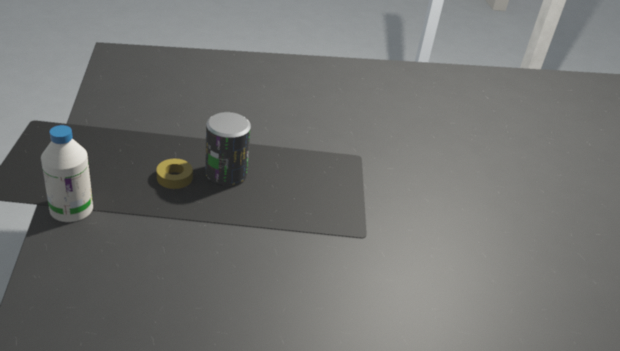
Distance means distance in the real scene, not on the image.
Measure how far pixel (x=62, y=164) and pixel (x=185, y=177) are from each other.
21.6 cm.
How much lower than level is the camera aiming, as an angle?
37 degrees.
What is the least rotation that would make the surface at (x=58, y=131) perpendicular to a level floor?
90 degrees.
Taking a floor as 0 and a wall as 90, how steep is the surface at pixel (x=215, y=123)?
0 degrees.
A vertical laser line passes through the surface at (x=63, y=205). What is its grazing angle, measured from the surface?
0 degrees.
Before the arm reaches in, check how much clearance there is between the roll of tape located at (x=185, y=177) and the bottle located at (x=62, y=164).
11.7 cm.
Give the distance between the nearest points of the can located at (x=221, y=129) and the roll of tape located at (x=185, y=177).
2.3 cm.
